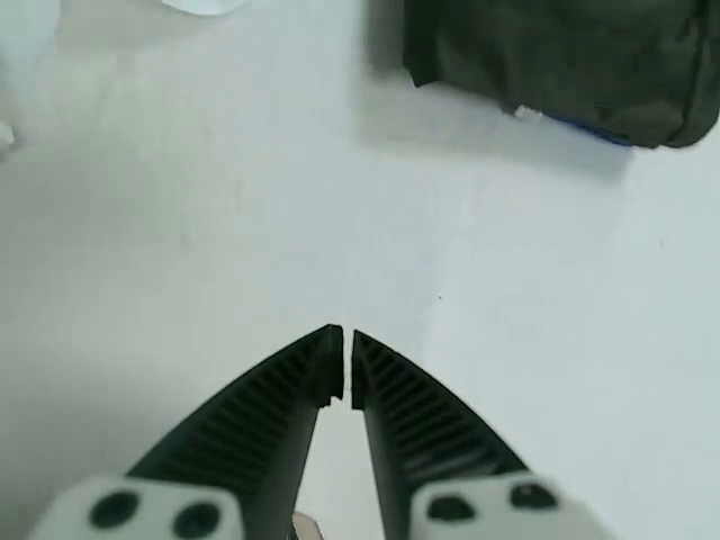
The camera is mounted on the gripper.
### Please tell me the depth of the dark green shirt at (563, 62) as seen from the camera. Measure in cm.
24.9 cm

### From the camera's viewpoint, is the spot at pixel (603, 216) closer in than the spot at pixel (102, 155)?
nope

### Need depth of the spot at pixel (100, 321) from the camera. Measure in cm.
24.8 cm

### Camera distance of the spot at pixel (187, 41), in cm?
26.2 cm

